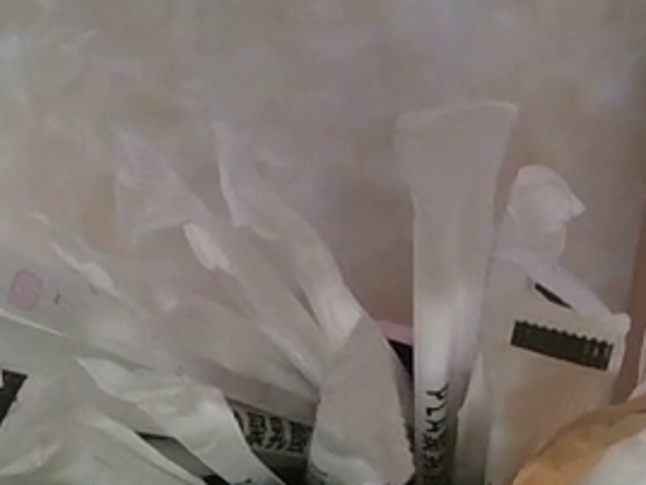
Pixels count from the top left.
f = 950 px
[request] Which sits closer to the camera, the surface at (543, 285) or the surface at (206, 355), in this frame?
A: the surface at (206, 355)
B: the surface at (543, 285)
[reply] B
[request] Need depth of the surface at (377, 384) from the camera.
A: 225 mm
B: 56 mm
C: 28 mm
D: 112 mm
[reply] D
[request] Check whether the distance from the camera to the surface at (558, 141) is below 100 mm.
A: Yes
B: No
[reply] B
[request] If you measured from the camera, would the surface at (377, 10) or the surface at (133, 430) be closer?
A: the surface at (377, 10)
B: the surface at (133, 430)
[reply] B
